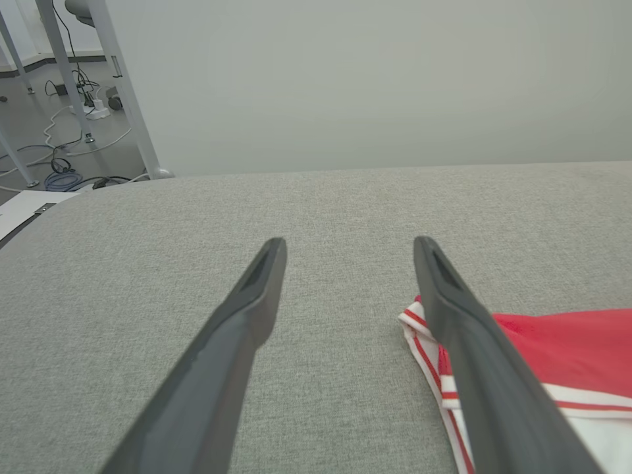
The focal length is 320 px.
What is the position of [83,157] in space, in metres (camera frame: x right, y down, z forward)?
(-0.923, -0.320, 1.298)

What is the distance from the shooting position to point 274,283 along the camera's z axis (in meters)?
0.089

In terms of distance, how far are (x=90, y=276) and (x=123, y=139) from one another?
4.514ft

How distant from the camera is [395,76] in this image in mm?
556

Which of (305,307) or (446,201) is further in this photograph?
(446,201)

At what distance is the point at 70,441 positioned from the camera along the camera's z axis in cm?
18.5

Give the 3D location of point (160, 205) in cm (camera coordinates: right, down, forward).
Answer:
(-17.2, -3.5, 36.5)

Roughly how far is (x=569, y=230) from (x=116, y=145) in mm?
1583

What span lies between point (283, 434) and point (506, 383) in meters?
0.156

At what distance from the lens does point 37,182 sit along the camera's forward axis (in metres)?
1.126

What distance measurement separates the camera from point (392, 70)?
55.0cm

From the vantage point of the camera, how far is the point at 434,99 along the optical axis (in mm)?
584

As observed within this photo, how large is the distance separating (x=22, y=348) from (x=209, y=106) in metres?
0.479

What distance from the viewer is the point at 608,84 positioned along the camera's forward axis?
1.856ft

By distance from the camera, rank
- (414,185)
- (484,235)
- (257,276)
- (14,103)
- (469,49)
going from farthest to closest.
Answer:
(14,103) → (469,49) → (414,185) → (484,235) → (257,276)

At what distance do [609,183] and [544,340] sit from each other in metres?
0.314

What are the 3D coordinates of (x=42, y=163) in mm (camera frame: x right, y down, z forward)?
(-1044, -281, 1243)

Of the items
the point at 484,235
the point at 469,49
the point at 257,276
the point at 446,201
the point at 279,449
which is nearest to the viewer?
the point at 257,276

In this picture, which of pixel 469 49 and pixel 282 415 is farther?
pixel 469 49

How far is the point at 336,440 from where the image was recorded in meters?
0.179

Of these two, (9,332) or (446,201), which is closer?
(9,332)

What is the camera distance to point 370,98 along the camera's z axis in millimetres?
583

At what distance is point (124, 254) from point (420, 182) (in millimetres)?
326
